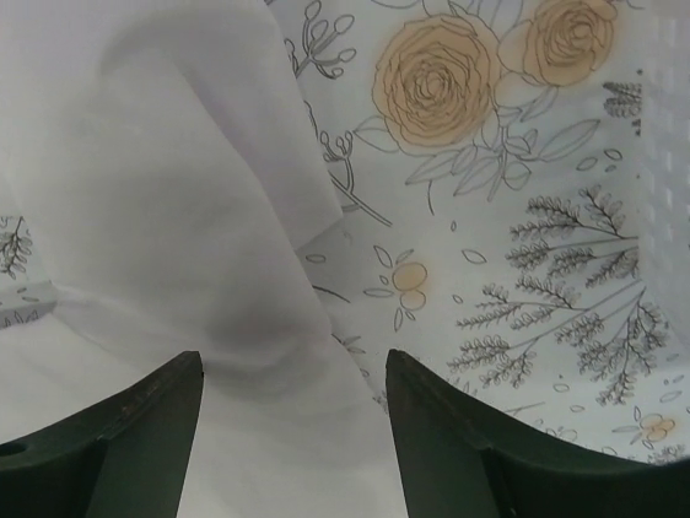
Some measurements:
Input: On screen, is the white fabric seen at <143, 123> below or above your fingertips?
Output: above
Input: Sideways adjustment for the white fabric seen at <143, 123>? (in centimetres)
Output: left 4.6 centimetres
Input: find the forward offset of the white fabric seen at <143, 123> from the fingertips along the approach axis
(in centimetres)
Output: 5.5 centimetres
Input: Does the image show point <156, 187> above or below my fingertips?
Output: above
